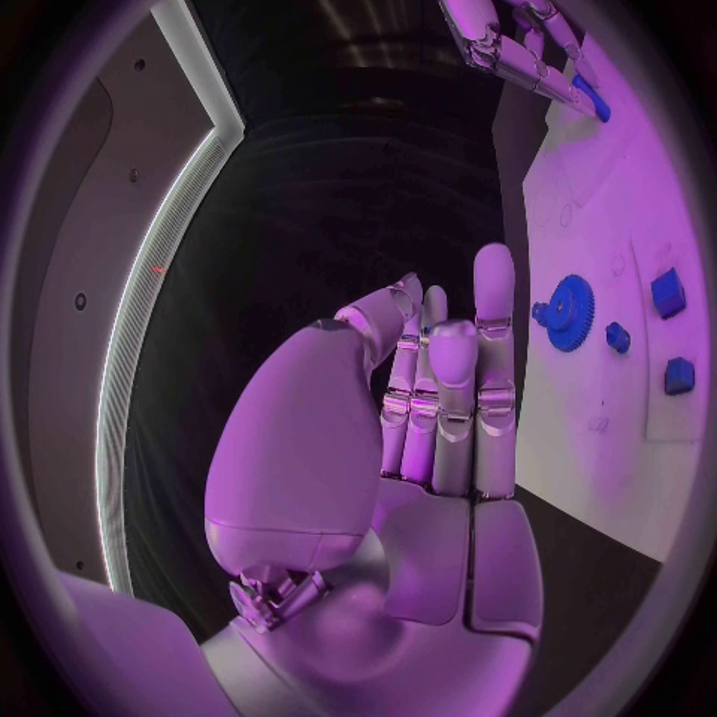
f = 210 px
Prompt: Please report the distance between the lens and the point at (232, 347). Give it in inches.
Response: Approximately 27 inches.

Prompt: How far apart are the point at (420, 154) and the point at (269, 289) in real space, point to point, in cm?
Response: Somewhere around 76 centimeters.

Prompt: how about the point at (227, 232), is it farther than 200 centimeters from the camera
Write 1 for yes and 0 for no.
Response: 0

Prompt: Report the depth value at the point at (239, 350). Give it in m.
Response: I'd say 0.68 meters.

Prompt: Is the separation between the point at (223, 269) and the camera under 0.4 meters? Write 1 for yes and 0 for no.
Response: 0

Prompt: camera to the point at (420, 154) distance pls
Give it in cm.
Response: Maybe 67 centimeters.

